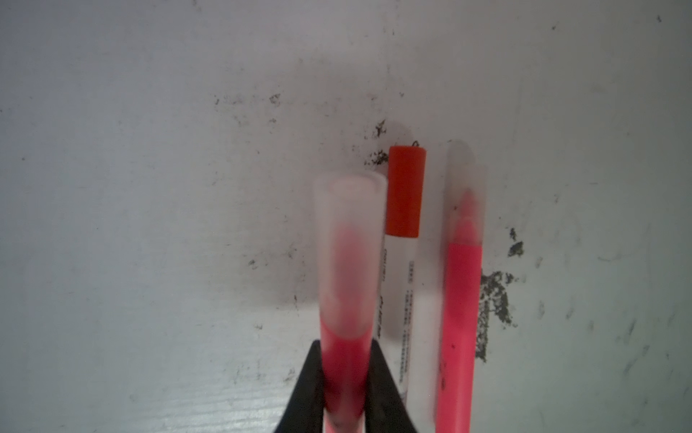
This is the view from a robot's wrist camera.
1. Which one is less far from the gripper tips: the pink pen at [344, 348] or the red cap at [406, 191]?
the pink pen
2. Relative to where the hand is now, is the whitish cap at [466, 187] left or right?
right
3. Where do I need to move, side to side and up and down, to be pointing at the white-bodied pen at [402, 300]?
right by 2.7 cm and up by 0.6 cm
4. How far ahead of the fingertips, in the direction they point, is the white-bodied pen at [402, 300]?
around 1.9 cm
5. After a 3 cm push forward along its pointing axis, is the end effector still shy of the whitish cap at [466, 187]? Reply YES or NO.
YES
